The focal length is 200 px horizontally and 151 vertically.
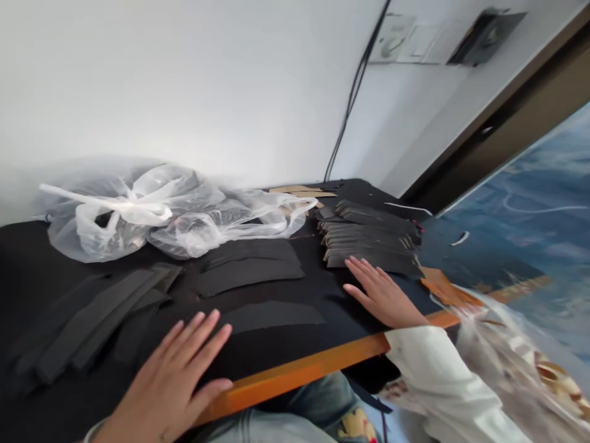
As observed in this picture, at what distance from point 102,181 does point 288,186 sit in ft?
1.91

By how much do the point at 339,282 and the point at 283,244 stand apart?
0.498 feet

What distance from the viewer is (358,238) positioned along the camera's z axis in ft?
1.76

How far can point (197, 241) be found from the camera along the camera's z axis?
348 millimetres

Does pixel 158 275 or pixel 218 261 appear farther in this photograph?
pixel 218 261

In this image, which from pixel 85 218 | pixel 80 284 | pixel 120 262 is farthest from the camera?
pixel 120 262

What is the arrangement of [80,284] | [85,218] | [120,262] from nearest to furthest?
[85,218]
[80,284]
[120,262]

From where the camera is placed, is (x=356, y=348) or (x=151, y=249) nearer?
(x=356, y=348)

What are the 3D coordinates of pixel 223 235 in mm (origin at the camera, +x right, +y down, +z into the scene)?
(-160, 41, 417)

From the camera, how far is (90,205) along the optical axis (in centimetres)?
26.0

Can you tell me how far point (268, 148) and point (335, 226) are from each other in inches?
14.87

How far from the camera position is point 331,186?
32.21 inches

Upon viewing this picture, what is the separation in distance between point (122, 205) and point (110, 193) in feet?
0.20

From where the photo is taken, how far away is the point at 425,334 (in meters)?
0.34

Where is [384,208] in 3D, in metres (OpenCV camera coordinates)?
(0.262, -0.051, 0.703)

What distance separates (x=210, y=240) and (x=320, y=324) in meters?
0.28

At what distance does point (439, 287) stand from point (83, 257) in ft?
2.37

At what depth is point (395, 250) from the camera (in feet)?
1.76

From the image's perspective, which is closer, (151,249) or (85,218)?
(85,218)

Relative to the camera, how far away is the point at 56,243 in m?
0.28

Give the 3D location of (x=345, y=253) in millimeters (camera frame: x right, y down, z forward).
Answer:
(105, 95, 484)

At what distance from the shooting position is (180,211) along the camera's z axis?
1.324 ft

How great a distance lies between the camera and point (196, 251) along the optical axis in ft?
1.16
